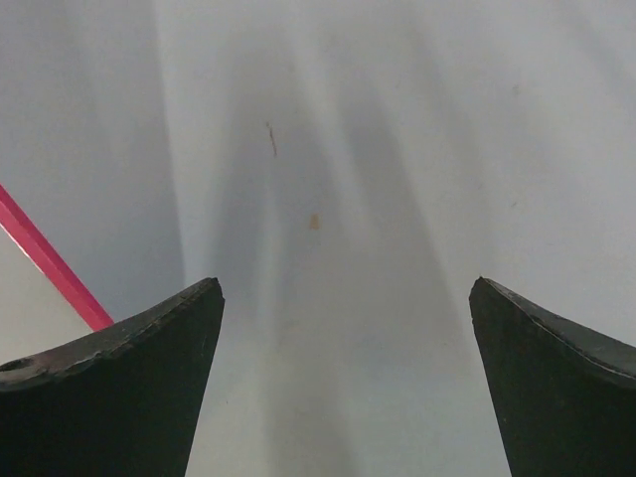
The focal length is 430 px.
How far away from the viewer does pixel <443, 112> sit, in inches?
9.3 inches

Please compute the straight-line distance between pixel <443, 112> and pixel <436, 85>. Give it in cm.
2.1 centimeters

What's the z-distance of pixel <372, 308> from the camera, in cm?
19.4 centimeters

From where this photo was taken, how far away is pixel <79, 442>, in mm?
72 millimeters

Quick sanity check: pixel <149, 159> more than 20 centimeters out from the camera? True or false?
true

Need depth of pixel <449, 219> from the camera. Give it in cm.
20.8 centimeters

